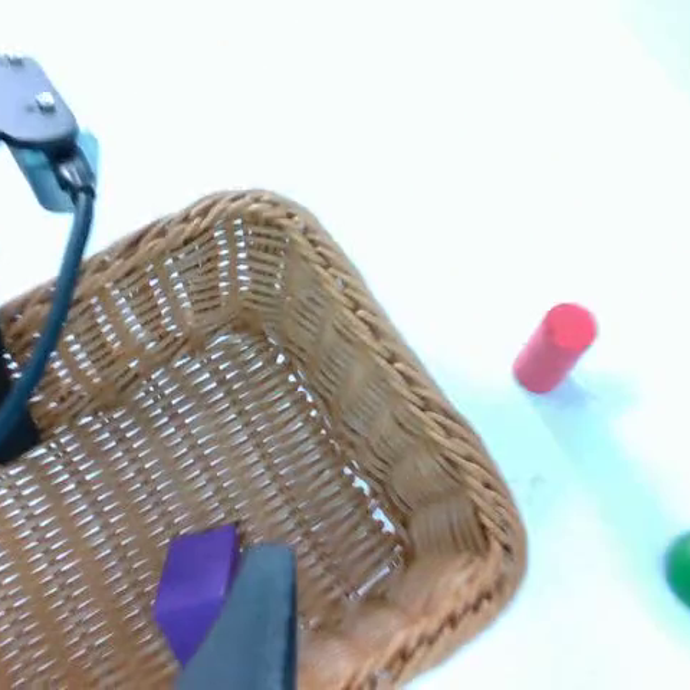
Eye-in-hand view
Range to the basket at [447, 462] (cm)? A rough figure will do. The estimated depth of the basket at [447, 462] from the camera is 36 cm.
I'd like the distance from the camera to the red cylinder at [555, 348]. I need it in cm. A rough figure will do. The camera is separated from the red cylinder at [555, 348] by 47 cm.
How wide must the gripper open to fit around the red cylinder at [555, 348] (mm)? Side to side, the width of the red cylinder at [555, 348] is about 27 mm.
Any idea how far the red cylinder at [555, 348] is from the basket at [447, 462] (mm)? A string stretched from the red cylinder at [555, 348] to the basket at [447, 462] would measure 140 mm.
